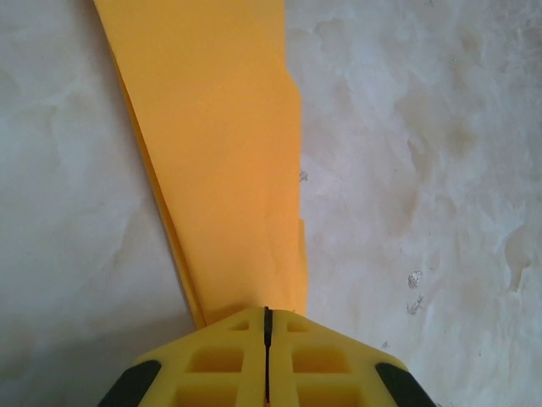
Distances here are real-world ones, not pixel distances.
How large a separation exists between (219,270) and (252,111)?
0.05 m

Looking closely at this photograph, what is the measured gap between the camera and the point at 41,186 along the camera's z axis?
74 mm

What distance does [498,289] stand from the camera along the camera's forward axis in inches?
6.92

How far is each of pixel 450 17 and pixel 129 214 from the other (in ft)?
0.69

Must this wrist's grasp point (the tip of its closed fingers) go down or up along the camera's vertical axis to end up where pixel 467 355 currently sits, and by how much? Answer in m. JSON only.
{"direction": "down", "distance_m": 0.035}

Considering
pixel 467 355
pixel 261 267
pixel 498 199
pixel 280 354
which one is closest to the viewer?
pixel 280 354

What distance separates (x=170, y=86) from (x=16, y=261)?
0.06 metres

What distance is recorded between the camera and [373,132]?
139mm

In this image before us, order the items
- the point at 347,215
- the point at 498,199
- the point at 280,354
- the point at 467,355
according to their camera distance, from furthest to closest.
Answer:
the point at 498,199
the point at 467,355
the point at 347,215
the point at 280,354

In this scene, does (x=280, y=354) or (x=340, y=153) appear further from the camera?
(x=340, y=153)

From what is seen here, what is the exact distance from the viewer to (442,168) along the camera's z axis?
0.16 meters

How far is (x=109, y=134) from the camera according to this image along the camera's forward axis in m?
0.08

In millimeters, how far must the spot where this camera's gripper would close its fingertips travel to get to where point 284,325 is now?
15

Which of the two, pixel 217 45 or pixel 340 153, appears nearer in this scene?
pixel 217 45

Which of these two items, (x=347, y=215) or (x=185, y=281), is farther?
(x=347, y=215)

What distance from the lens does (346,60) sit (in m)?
0.14

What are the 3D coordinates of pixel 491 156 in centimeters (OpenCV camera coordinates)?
(13.3, -2.9, 19.4)

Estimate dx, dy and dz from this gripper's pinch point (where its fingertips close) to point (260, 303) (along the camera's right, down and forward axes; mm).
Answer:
(-2, -6, 1)

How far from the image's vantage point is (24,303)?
0.07 m

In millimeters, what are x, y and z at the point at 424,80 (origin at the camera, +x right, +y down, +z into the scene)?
(80, -63, 166)

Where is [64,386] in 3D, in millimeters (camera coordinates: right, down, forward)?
(-43, 39, 71)

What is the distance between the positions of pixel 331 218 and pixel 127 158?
70mm

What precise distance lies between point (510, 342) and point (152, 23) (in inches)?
8.58

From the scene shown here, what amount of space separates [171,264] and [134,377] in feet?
0.11

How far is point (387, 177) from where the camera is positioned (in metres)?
0.14

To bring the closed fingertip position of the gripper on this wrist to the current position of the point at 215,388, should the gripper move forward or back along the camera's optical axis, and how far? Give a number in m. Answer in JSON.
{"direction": "back", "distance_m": 0.035}

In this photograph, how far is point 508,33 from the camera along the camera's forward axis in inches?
9.27
